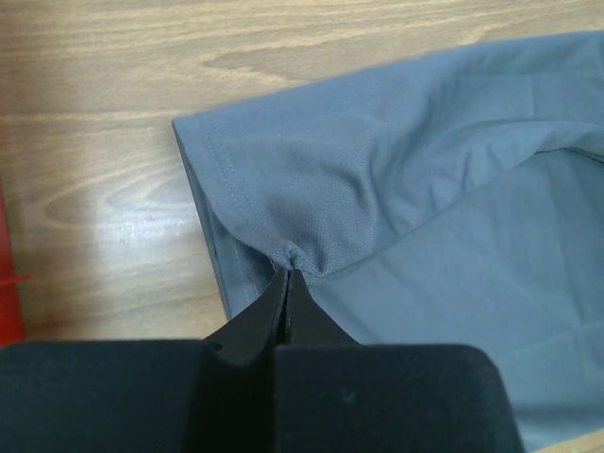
Question: Camera-to-pixel column 573, row 214 range?
(1) 286 millimeters (2) 178 millimeters (3) 110 millimeters (4) 460 millimeters
Answer: (1)

Question: Work out how far pixel column 49, row 120 is from pixel column 318, row 156.
(1) 524 millimeters (2) 86 millimeters (3) 157 millimeters (4) 287 millimeters
Answer: (3)

Question: Give the depth of pixel column 49, row 120 relative to the camera.
(1) 211 millimeters (2) 106 millimeters (3) 149 millimeters
Answer: (1)

